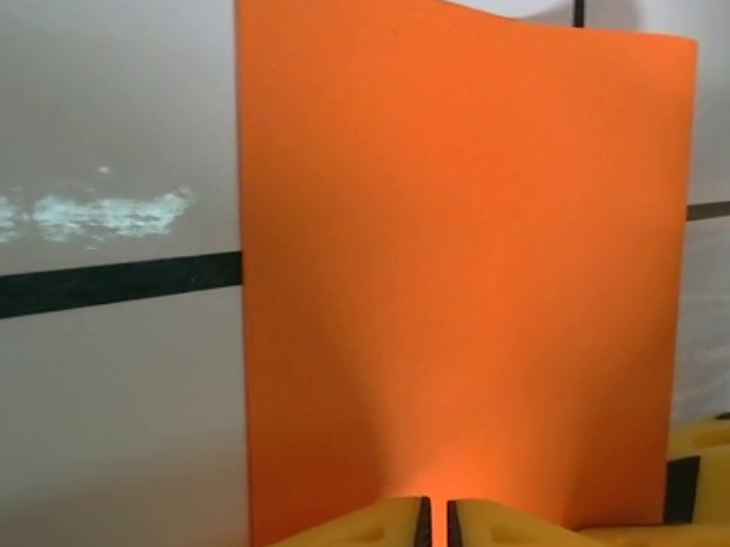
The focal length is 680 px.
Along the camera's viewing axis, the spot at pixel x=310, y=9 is 8.3 centimetres out.
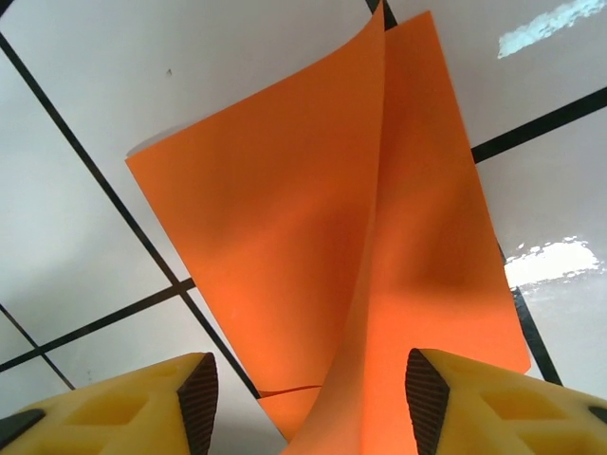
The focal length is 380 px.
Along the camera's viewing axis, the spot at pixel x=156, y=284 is 13.8 centimetres out.
